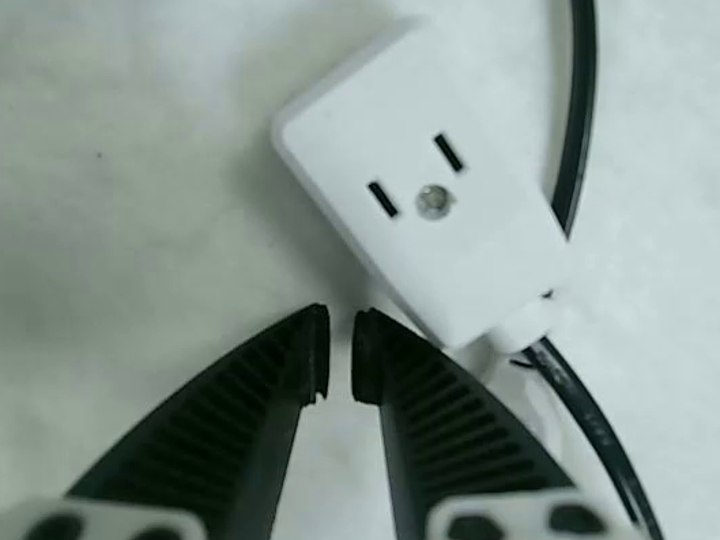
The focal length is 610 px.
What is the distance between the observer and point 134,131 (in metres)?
0.124

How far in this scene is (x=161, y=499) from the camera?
0.081m

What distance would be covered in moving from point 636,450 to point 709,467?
0.060 feet

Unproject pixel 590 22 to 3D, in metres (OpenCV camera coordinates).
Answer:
(0.043, -0.047, 0.114)

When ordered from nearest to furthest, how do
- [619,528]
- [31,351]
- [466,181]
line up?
[619,528] → [466,181] → [31,351]

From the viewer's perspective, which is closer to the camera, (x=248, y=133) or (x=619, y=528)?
(x=619, y=528)

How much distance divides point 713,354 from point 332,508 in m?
0.095

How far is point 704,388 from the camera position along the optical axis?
0.462 ft

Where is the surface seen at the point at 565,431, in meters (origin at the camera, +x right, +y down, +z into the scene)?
(0.051, 0.040, 0.152)

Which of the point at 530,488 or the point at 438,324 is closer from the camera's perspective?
the point at 530,488

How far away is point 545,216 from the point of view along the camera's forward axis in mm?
110

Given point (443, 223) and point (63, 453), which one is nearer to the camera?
point (443, 223)

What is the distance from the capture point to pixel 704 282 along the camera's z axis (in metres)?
0.132

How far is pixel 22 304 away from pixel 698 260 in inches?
5.72

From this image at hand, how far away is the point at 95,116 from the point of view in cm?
12.3

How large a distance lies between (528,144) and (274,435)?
0.075 meters

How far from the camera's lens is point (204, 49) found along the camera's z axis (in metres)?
0.119

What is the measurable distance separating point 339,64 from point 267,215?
1.35 inches

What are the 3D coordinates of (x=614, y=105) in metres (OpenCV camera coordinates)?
(0.049, -0.032, 0.118)

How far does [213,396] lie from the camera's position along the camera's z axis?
0.332 feet

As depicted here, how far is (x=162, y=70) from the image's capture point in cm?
12.0

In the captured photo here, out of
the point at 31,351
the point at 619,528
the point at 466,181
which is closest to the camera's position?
the point at 619,528

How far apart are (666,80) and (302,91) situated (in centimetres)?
7.0
